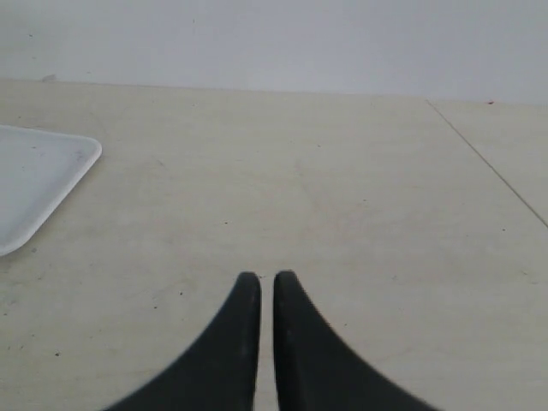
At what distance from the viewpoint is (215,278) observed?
344mm

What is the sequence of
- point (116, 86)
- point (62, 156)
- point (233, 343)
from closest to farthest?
point (233, 343) → point (62, 156) → point (116, 86)

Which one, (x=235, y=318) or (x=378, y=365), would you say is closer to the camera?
(x=235, y=318)

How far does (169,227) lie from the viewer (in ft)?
1.276

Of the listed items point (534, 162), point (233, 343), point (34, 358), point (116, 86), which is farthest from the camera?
point (116, 86)

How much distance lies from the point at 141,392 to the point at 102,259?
1.027 ft

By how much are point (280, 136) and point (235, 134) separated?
5.9cm

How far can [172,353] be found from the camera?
0.941 feet

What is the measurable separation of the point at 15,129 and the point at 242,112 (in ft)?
0.915

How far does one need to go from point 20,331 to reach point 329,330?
11.24 inches

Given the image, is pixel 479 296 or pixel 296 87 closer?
pixel 479 296

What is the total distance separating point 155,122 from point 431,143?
0.367 meters

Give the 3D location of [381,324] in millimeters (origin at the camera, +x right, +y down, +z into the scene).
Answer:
(82, 104, 320)

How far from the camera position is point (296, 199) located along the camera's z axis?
1.446ft

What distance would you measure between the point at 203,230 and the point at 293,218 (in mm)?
88

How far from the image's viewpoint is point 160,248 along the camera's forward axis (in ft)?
1.199

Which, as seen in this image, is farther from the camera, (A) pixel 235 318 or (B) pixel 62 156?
(B) pixel 62 156

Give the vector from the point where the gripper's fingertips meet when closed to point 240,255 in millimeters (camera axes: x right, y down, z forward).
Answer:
(-27, 28, 247)

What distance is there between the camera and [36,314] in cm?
30.3

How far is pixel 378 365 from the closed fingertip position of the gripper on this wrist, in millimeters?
208

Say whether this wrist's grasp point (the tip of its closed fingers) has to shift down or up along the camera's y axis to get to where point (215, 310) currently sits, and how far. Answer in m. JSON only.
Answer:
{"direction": "down", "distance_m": 0.061}

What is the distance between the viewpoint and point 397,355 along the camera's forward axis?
0.299 m

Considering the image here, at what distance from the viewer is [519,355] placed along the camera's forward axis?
1.011 ft

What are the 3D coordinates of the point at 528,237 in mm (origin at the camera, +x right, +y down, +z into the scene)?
(253, 50, 420)

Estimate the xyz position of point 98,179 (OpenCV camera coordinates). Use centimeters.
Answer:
(-18.0, -0.7, 44.0)

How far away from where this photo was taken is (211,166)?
478mm

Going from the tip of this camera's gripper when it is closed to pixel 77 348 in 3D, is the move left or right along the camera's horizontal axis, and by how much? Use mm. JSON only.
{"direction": "left", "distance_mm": 129}
